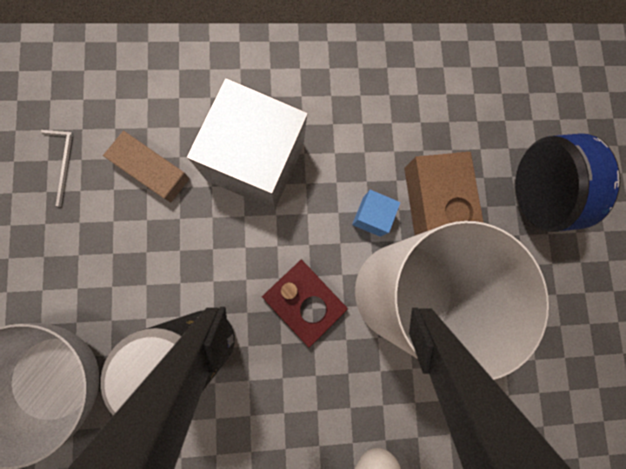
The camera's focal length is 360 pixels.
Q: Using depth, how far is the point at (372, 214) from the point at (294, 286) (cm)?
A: 9.4 centimetres
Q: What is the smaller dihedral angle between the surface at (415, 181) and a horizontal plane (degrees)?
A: 89 degrees
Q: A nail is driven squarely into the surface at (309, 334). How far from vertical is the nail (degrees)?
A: 0 degrees
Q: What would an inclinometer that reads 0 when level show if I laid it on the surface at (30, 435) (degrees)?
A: 59 degrees
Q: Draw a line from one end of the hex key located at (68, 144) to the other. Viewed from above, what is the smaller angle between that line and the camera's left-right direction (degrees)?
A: 87 degrees
